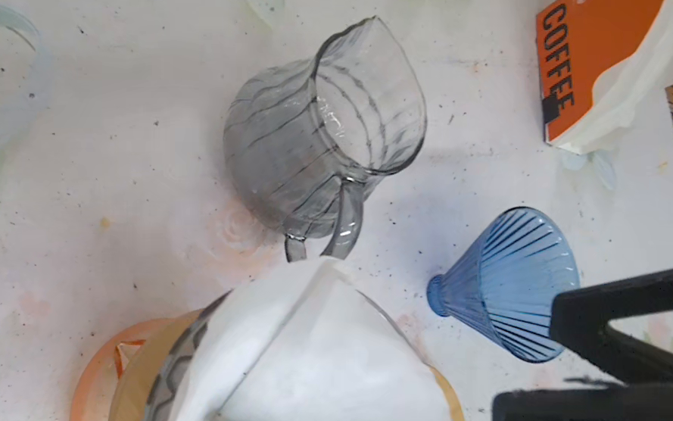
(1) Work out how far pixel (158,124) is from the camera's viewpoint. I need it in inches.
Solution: 13in.
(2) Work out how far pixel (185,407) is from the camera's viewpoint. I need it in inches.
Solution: 5in.
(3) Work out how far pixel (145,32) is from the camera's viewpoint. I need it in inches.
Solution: 13in.
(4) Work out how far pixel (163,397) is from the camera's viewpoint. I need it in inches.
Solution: 5in.
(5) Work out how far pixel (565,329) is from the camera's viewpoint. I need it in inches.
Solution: 7in.
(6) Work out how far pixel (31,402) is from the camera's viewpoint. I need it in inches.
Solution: 9in.
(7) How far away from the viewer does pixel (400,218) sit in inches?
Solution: 16in.
